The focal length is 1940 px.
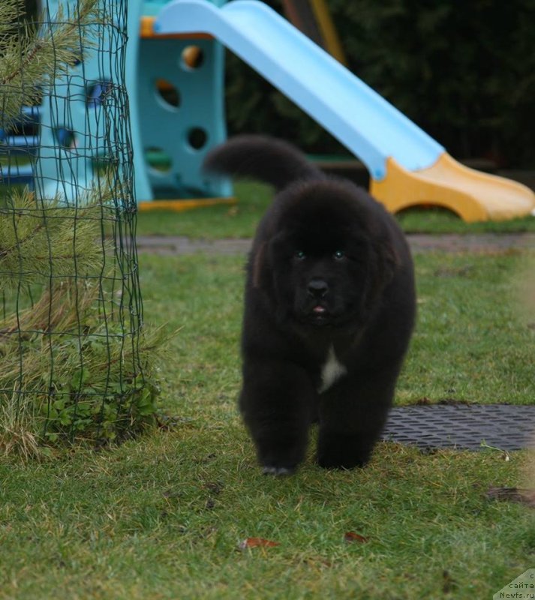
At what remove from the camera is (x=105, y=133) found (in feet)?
26.3

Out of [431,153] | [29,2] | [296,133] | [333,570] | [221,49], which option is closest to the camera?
[333,570]

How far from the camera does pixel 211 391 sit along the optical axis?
387 inches

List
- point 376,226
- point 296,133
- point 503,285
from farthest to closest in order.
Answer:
point 296,133
point 503,285
point 376,226

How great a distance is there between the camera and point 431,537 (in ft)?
19.3

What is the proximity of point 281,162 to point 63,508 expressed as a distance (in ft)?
8.07

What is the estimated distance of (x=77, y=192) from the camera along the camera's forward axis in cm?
781

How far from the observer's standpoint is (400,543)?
5844 millimetres

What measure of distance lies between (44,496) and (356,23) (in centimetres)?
2635

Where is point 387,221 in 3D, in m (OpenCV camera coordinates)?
(0.47, -0.31, 7.55)

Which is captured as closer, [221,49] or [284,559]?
[284,559]

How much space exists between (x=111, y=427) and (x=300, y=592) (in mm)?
3046

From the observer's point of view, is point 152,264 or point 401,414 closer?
point 401,414

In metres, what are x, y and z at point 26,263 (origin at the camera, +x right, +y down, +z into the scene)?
(-0.96, -0.14, 7.71)

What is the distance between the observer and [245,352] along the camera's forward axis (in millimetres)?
7309

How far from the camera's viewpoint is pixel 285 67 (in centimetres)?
2236

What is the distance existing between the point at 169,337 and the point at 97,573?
131 inches

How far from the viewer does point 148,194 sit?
2531 centimetres

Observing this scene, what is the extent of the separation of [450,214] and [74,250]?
15228 mm

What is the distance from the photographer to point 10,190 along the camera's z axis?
7.92 meters

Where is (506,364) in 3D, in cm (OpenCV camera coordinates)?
(130, 35, 1052)

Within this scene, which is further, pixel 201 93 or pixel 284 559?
pixel 201 93

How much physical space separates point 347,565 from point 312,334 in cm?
155
